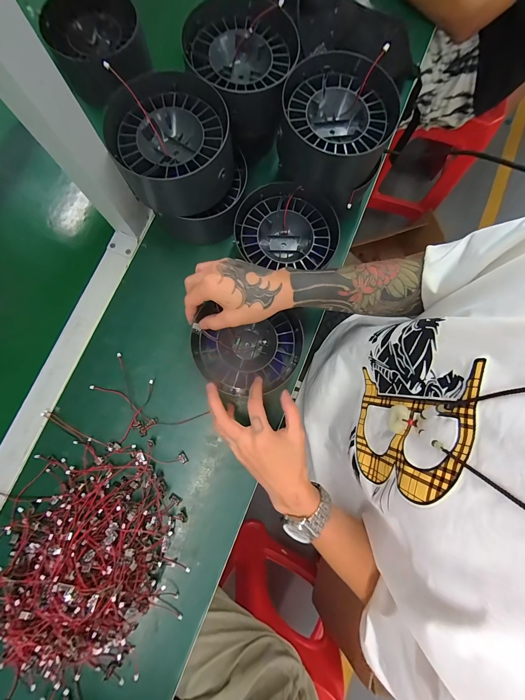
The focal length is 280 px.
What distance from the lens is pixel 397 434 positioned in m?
0.275

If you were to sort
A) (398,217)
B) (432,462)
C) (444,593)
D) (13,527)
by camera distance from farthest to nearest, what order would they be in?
(398,217) > (13,527) > (432,462) > (444,593)

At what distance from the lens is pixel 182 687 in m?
0.509

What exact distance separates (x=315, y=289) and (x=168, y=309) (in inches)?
8.80

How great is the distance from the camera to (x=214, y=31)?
1.159ft

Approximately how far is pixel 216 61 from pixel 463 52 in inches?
29.26

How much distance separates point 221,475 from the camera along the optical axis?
0.381 metres

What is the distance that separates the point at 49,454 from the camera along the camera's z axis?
1.231 feet

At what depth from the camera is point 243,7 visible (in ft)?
1.152

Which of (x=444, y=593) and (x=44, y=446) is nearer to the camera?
(x=444, y=593)

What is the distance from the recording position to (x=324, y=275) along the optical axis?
0.321 metres

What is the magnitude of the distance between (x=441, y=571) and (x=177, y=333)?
0.371 metres

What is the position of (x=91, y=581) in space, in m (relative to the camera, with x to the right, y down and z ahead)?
(-0.195, 0.263, 0.315)

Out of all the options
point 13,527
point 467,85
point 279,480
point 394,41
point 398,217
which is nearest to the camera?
point 279,480

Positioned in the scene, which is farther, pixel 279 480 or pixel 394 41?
pixel 394 41

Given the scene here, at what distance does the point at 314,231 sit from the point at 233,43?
25.8 centimetres

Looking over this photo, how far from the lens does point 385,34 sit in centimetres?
41.4

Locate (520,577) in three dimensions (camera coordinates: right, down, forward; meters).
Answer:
(0.139, 0.122, 0.149)

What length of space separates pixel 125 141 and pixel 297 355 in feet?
1.078

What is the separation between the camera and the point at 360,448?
337mm

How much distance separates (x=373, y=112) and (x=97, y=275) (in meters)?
0.437

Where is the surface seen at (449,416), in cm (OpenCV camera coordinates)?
(15.1, 5.3, 22.4)

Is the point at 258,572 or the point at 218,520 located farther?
the point at 258,572
